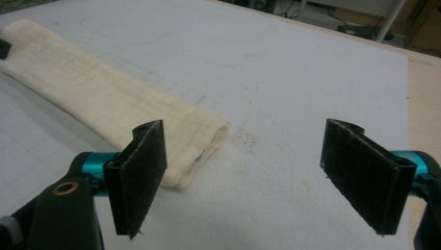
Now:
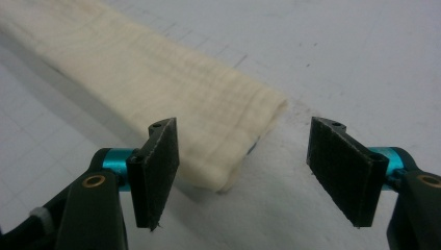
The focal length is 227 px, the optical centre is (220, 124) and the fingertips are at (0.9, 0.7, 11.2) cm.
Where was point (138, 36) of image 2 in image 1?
[123, 82]
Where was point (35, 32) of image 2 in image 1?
[45, 79]
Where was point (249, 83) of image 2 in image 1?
[200, 114]
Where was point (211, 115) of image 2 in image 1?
[173, 136]
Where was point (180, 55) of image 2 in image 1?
[153, 95]
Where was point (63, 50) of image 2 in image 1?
[66, 91]
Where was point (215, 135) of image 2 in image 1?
[175, 150]
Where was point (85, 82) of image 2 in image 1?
[82, 115]
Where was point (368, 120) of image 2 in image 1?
[289, 140]
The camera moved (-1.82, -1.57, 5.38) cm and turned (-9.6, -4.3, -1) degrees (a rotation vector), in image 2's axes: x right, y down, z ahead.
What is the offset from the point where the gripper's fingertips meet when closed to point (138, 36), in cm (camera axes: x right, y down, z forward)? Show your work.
Same point in image 1: (123, 82)
Lens distortion: small
Corrected for the turn = (123, 82) rotated by (9.6, 4.3, 1) degrees = (140, 41)
Shift in y = 41 - 36 = 5 px, too small to triangulate
Estimated depth ≈ 16.0 cm
Right of the camera = (x - centre x) × depth / focal length = (138 - 220) × 16.0 / 227 = -5.8 cm
Down from the camera = (y - centre y) × depth / focal length = (36 - 124) × 16.0 / 227 = -6.2 cm
Offset = (right, down, depth) - fingertips = (-5.8, -6.2, 16.0) - (0.9, 0.7, 11.2) = (-6.7, -6.9, 4.8) cm
Would closing now pinch that exact spot? no
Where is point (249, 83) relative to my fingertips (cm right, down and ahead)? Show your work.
Same point in image 1: (200, 114)
Lens distortion: small
Corrected for the turn = (200, 114) rotated by (9.6, 4.3, 1) degrees = (217, 75)
Shift in x = 217 - 249 = -32 px
Pixels from centre = 217 - 220 = -3 px
Depth = (focal length × move right - pixels from centre × move ahead) / shift = (227 × (-1.82) - (-3) × 5.38) / (-32) = (-413.14 - (-16.14)) / (-32) = -397 / (-32) = 12.4 cm
Right of the camera = (x - centre x) × depth / focal length = (249 - 220) × 12.4 / 227 = 1.6 cm
Down from the camera = (y - centre y) × depth / focal length = (83 - 124) × 12.4 / 227 = -2.2 cm
Offset = (right, down, depth) - fingertips = (1.6, -2.2, 12.4) - (0.9, 0.7, 11.2) = (0.7, -2.9, 1.2) cm
Would closing now pinch that exact spot? no
